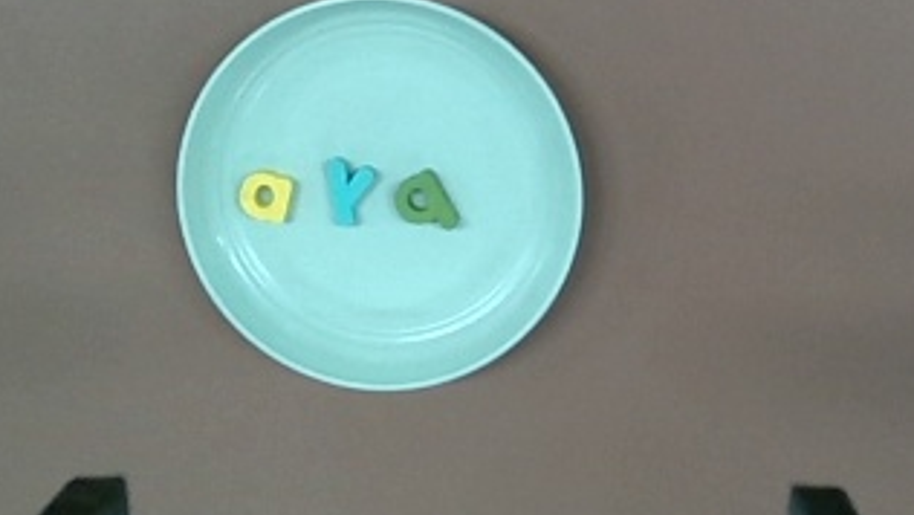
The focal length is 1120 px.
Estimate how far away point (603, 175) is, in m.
0.562
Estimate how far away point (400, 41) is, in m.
0.548
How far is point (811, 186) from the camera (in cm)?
55.8
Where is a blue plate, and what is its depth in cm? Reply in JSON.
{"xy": [377, 172], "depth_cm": 56.3}
